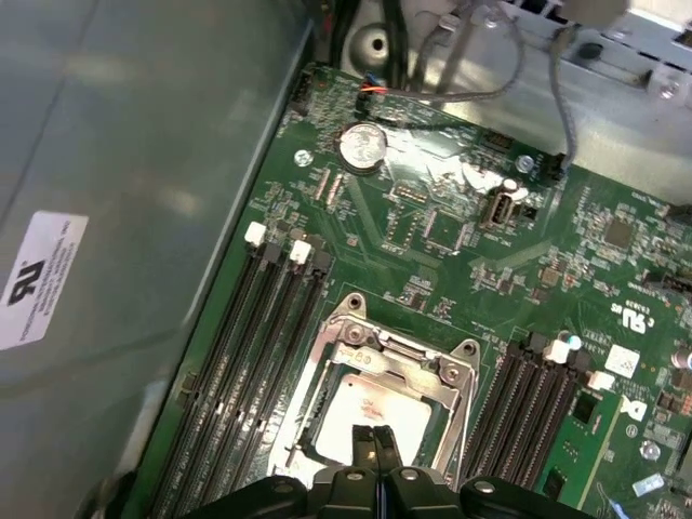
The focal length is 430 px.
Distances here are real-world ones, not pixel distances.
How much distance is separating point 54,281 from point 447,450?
0.544ft

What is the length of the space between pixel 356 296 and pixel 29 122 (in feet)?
0.460

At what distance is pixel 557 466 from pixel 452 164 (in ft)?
0.451

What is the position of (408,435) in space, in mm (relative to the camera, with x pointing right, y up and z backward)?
(27, -74, -185)

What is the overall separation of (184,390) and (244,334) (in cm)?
3.8

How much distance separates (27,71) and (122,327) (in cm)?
8.4

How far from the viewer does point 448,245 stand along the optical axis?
0.635 feet

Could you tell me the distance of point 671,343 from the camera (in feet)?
0.628

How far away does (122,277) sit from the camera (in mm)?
120

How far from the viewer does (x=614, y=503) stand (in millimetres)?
190

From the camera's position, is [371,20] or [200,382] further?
[371,20]

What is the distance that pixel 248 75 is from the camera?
5.91 inches

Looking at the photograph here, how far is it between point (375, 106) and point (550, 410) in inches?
6.17

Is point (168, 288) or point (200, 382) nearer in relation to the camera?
point (168, 288)

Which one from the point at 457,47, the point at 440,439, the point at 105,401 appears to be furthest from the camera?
the point at 457,47

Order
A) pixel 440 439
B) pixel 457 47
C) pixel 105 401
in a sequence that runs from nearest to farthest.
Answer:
pixel 105 401 → pixel 440 439 → pixel 457 47

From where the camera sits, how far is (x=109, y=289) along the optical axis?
0.383 ft

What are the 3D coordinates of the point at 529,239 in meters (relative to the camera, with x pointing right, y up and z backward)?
(0.083, 0.011, -0.193)

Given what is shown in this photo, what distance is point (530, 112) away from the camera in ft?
0.681

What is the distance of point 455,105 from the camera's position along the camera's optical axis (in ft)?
0.681

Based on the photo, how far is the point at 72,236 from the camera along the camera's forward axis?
93 mm

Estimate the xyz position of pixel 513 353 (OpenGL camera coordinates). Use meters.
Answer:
(0.073, -0.039, -0.187)

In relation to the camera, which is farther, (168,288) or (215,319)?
(215,319)
